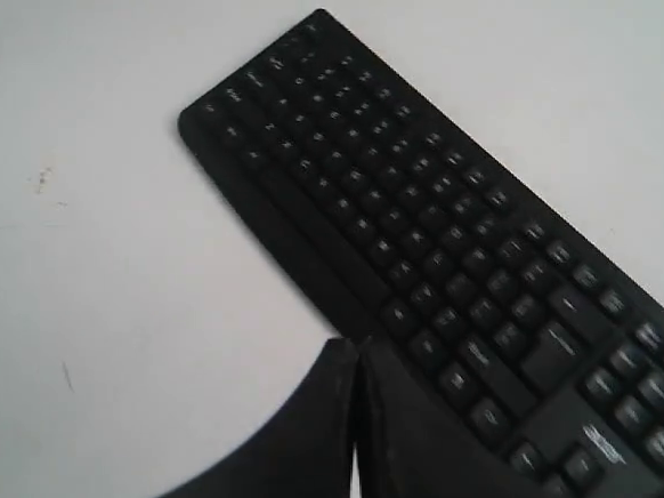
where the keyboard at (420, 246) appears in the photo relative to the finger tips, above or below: above
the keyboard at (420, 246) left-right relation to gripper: right
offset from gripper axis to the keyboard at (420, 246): right: 4 centimeters / down: 4 centimeters
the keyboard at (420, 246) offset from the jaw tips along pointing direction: 22 centimeters
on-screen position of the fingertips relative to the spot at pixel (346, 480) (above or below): above
